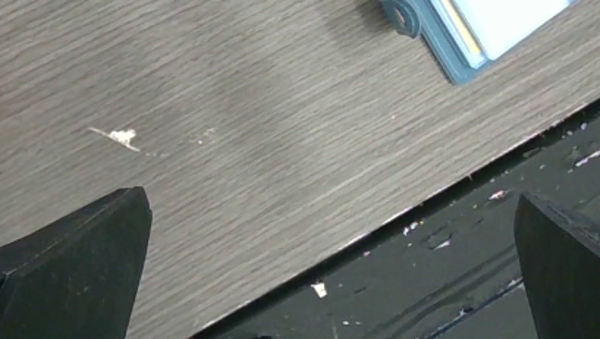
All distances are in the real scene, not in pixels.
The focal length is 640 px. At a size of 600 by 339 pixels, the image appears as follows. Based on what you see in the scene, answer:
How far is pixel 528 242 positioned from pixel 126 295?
0.284ft

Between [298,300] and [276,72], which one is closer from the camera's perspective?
[276,72]

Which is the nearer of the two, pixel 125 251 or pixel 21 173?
pixel 125 251

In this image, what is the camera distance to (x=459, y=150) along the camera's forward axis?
0.326 meters

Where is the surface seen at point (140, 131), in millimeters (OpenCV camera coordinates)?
(-72, -18, 294)

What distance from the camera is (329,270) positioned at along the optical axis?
1.062 ft

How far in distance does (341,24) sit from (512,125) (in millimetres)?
108

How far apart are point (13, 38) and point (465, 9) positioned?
0.206 meters

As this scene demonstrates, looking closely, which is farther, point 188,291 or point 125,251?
point 188,291

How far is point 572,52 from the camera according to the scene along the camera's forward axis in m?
0.330

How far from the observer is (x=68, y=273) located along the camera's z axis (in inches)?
4.28

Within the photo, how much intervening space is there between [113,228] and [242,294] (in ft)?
0.638

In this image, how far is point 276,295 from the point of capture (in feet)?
1.065

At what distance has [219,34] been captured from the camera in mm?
293

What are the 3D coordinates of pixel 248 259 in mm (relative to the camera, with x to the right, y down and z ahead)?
(-24, 43, 314)

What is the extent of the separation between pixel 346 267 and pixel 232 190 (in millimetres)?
71

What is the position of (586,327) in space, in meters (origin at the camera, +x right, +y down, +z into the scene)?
(0.048, 0.027, 0.106)

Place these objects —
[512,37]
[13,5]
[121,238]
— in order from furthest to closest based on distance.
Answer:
1. [512,37]
2. [13,5]
3. [121,238]

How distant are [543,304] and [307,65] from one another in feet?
0.650

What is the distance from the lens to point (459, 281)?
33.8cm

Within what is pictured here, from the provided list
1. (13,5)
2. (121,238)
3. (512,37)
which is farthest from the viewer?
(512,37)

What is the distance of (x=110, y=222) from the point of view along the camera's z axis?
127 millimetres

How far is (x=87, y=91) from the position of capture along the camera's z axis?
0.939 feet
